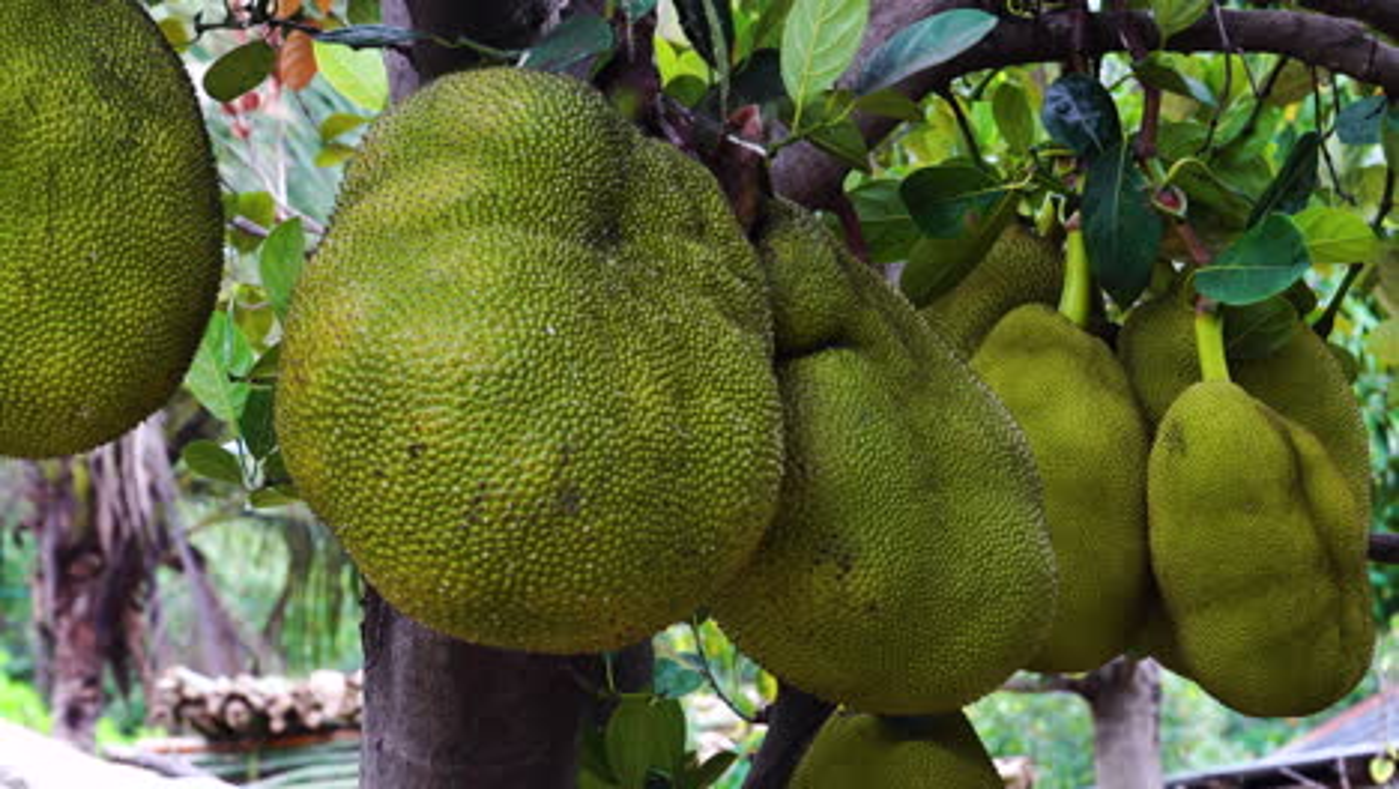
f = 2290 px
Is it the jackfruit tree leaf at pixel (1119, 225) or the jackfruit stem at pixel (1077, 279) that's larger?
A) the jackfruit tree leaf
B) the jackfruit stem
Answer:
A
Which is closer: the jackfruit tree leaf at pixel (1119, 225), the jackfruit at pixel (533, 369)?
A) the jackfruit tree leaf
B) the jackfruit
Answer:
B
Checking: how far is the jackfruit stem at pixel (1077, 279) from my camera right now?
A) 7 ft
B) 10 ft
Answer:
A
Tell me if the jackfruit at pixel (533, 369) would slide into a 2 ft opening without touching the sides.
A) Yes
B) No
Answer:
A
